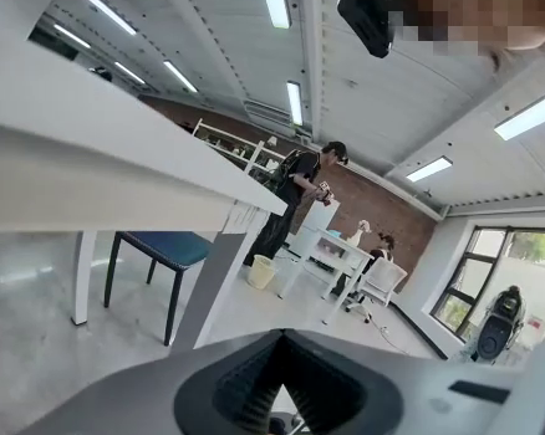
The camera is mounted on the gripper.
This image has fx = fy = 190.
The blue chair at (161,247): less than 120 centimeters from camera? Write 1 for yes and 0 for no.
1

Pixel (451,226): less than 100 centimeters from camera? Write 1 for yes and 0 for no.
0

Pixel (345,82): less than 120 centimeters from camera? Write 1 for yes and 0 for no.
0

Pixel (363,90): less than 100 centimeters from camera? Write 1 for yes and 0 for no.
0

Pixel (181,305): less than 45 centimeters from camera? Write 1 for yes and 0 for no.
0

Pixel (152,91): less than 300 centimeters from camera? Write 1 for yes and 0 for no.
0

